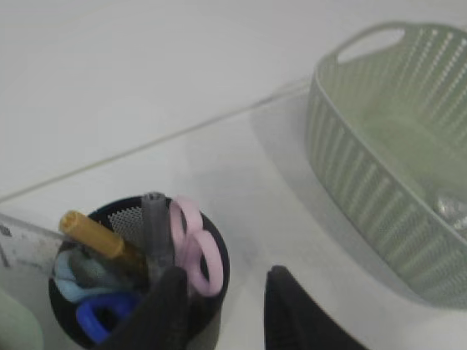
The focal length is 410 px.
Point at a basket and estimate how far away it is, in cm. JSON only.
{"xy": [368, 167], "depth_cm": 26.1}
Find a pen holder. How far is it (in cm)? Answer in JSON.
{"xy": [202, 321], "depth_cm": 18.4}
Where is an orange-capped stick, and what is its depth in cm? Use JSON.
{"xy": [93, 239], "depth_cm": 19.4}
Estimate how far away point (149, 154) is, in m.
0.36
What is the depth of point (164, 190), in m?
0.34
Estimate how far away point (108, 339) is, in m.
0.08
